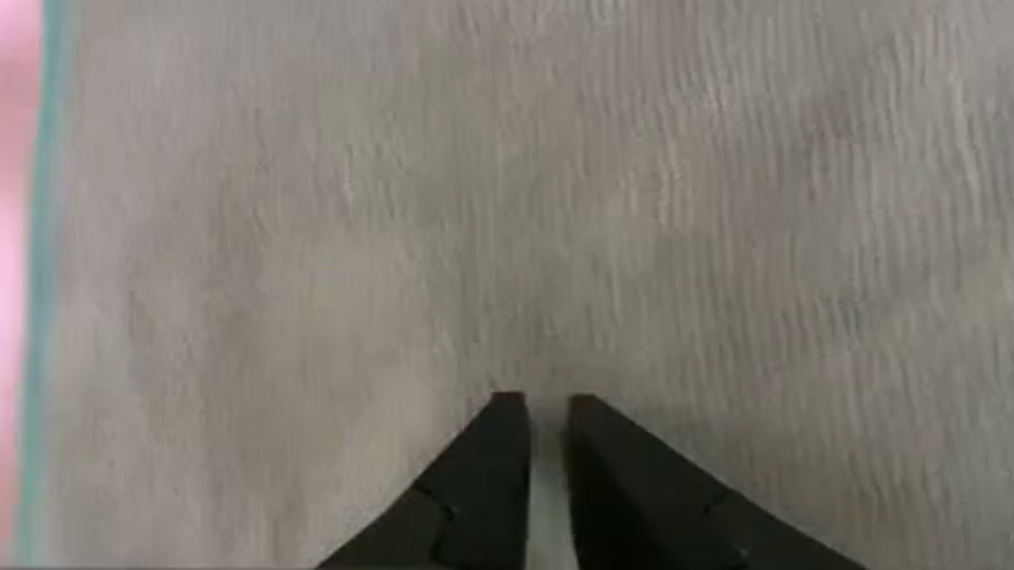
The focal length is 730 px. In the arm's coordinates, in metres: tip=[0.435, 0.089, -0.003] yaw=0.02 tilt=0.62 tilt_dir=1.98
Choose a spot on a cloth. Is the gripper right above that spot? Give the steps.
Cloth: pixel (728, 158)
Spot straight below the gripper: (563, 431)
Error right in the image ≈ 0.027 m
Error up in the image ≈ 0.041 m
Image right, in the arm's axes = (cos(yaw), sin(yaw)) = (cos(0.02), sin(0.02)) = (1.000, 0.020)
Image up, in the arm's axes = (-sin(yaw), cos(yaw)) = (-0.020, 1.000)
Move = error right × image right + error up × image up = 0.027 × (1.000, 0.020) + 0.041 × (-0.020, 1.000) = (0.026, 0.042) m
New position = tip + move = (0.435, 0.089) + (0.026, 0.042) = (0.461, 0.131) m
Distance to move = √(0.026² + 0.042²) = 0.049 m
Lined up (within 0.02 m)? 0.049 ≥ 0.02, so no
